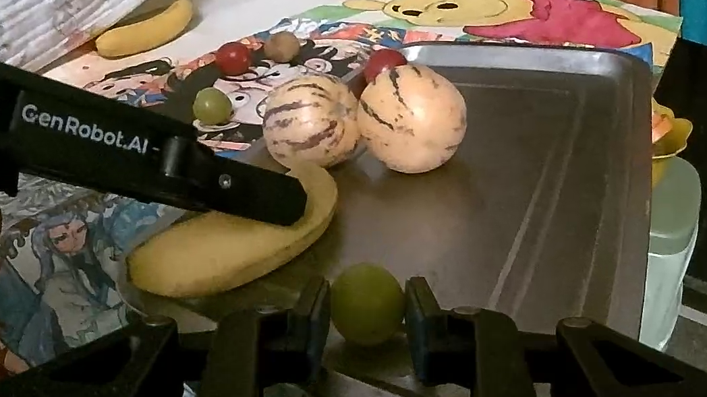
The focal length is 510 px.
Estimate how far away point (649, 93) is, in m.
0.261
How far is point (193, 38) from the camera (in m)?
0.507
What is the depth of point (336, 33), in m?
0.463
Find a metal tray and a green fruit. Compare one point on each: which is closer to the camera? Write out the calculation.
Metal tray: pixel (531, 226), depth ~ 20.6 cm
Green fruit: pixel (366, 295), depth ~ 14.1 cm
Comparison: 14.1 < 20.6
Answer: green fruit
